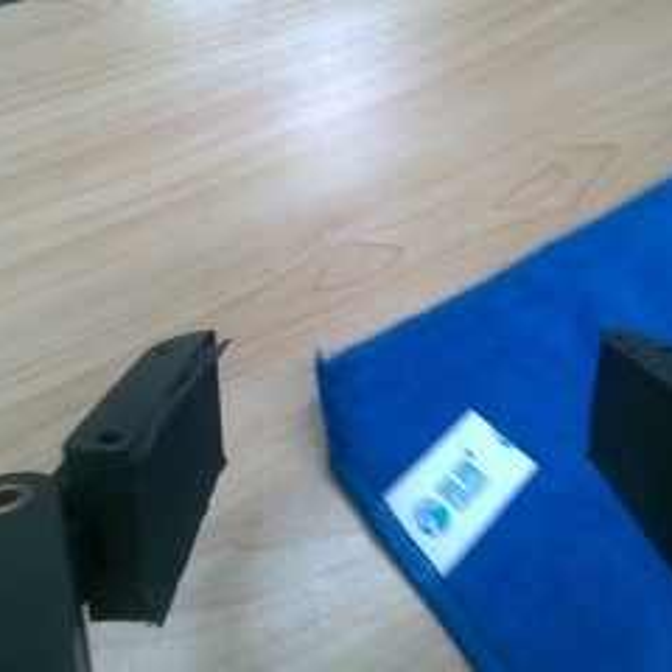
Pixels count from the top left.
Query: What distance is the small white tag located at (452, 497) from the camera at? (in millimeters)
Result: About 143mm from the camera.
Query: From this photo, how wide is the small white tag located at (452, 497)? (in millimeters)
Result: It's about 22mm across.
